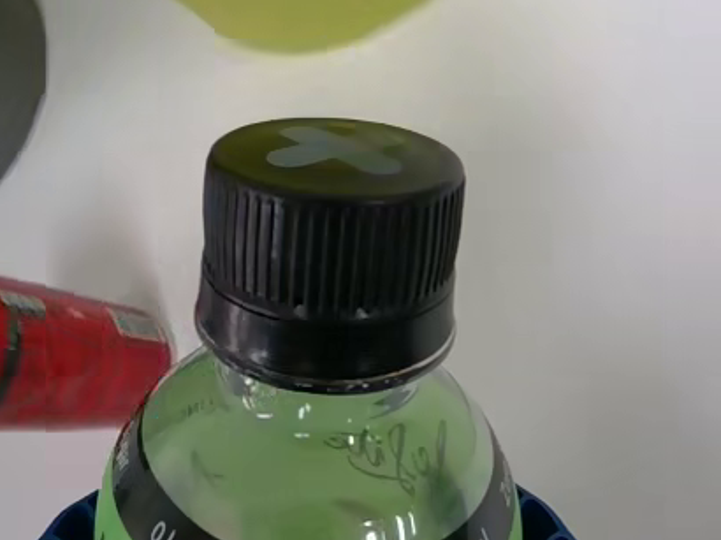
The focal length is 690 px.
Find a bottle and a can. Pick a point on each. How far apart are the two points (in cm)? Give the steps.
Bottle: at (308, 528), depth: about 9.5 cm
Can: at (18, 349), depth: about 21.1 cm
Difference across the image: about 8.8 cm
Depth difference = 21.1 - 9.5 = 11.6 cm
Total distance = sqrt(difference across the image^2 + depth difference^2) = sqrt(8.8^2 + 11.6^2) = 14.6 cm
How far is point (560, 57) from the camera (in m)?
0.254
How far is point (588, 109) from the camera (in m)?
0.247
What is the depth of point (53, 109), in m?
0.352
